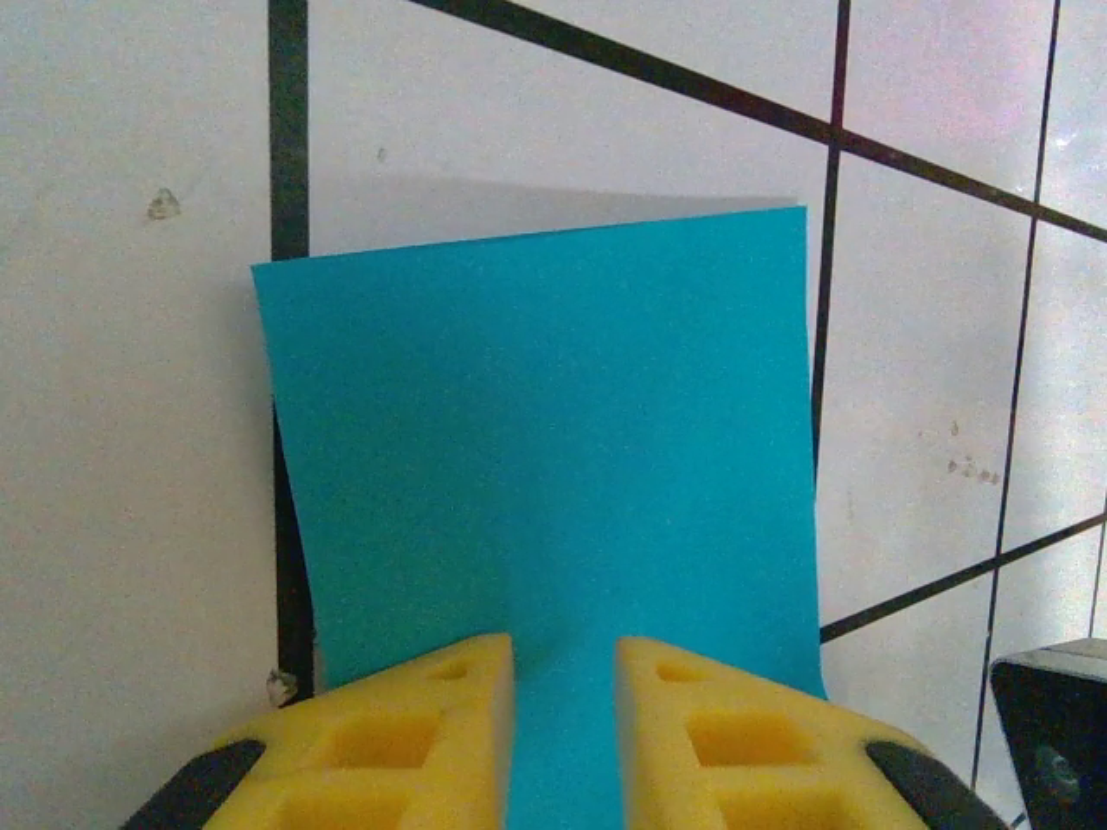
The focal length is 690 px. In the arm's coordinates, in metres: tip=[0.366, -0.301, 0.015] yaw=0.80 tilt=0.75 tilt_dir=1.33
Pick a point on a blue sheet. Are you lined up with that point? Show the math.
Blue sheet: pixel (547, 431)
Spot straight below the gripper: (546, 660)
Gap right in the picture ≈ -0.001 m
Gap up in the picture ≈ 0.033 m
Picture right, in the arm's axes = (cos(yaw), sin(yaw)) = (cos(0.80), sin(0.80)) = (0.697, 0.717)
Picture up, in the arm's axes = (-sin(yaw), cos(yaw)) = (-0.717, 0.697)
Move = gap right * picture right + gap up * picture up = -0.001 * (0.697, 0.717) + 0.033 * (-0.717, 0.697) = (-0.024, 0.022) m
Goal = tip + move = (0.366, -0.301) + (-0.024, 0.022) = (0.342, -0.279) m
Distance to move = sqrt((-0.024)^2 + 0.022^2) = 0.033 m
Lined up (within 0.02 m)? 0.033 >= 0.02, so no
